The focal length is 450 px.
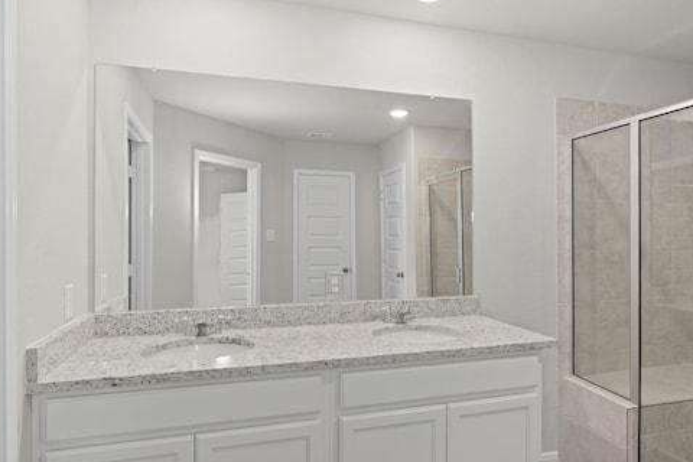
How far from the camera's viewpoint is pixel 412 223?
7.78 feet

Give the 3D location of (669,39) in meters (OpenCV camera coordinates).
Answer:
(1.86, -1.10, 2.62)

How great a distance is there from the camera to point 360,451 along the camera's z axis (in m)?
1.64

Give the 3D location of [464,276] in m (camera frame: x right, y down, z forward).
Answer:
(0.64, 0.25, 2.46)

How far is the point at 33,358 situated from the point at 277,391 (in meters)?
0.75

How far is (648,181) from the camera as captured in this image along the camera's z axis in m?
2.29

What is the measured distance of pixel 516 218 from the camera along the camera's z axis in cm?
255

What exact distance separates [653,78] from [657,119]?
2.86ft

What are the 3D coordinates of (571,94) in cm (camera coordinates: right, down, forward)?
(133, -81, 269)

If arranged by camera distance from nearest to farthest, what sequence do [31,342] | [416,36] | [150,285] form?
[31,342] < [150,285] < [416,36]

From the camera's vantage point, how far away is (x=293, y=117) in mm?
2244

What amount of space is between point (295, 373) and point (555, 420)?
1.80 metres

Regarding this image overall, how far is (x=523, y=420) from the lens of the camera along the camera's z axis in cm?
186

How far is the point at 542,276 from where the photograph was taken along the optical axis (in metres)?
2.60

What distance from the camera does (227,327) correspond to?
2080 millimetres

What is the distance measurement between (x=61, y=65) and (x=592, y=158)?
8.50 feet

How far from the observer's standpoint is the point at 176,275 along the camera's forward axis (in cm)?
208

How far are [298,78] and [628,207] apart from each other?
1.83 meters

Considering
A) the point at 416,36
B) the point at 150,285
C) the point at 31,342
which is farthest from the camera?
the point at 416,36

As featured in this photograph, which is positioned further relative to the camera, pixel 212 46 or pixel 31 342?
pixel 212 46

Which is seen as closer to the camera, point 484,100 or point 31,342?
point 31,342

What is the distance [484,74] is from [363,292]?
4.51 feet

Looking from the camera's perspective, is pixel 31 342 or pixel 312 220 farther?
pixel 312 220
